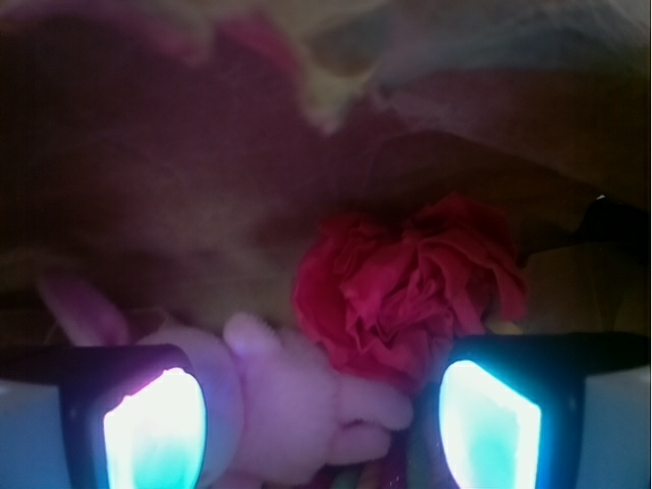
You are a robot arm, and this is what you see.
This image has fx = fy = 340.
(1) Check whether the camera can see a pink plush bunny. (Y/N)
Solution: Y
